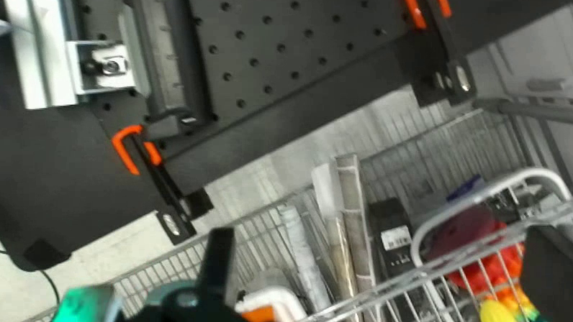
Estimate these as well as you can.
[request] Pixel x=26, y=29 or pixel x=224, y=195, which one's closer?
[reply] Pixel x=26, y=29.
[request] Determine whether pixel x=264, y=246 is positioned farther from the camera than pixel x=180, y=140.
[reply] Yes.
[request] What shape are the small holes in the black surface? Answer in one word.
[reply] Round
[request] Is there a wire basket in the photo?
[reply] Yes, there is.
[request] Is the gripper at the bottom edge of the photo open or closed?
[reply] The gripper looks open, with a wide gap between its two dark fingers.
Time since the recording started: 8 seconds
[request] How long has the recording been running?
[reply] The recording has been running for 8 seconds.
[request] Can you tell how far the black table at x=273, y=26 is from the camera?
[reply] About 44.6 centimeters.
